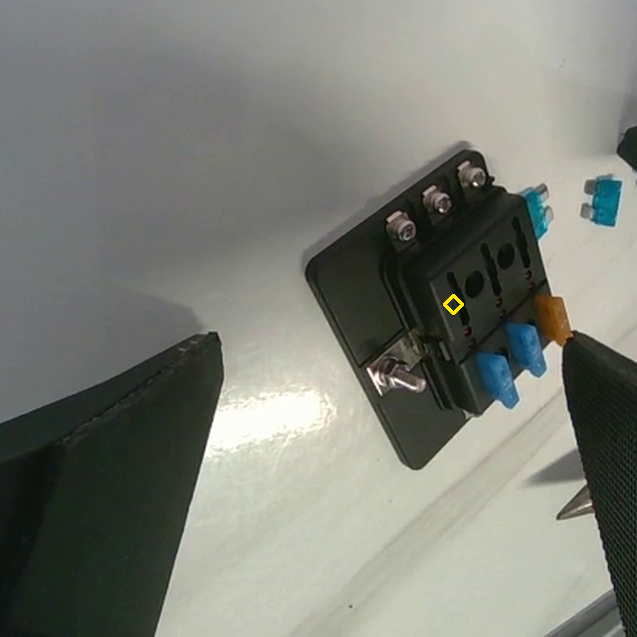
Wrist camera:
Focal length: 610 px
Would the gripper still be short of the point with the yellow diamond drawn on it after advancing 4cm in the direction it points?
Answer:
No
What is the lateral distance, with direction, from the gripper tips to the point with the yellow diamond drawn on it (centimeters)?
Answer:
right by 2.4
